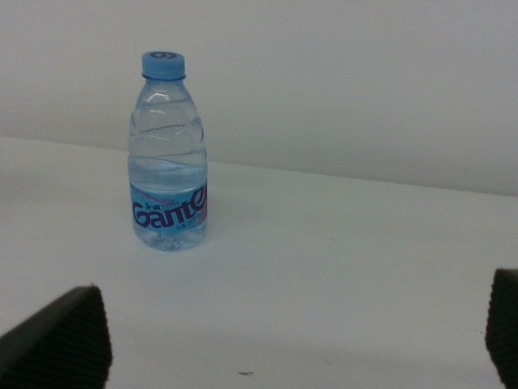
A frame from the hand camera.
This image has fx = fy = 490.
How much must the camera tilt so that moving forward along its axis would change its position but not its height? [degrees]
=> ~29°
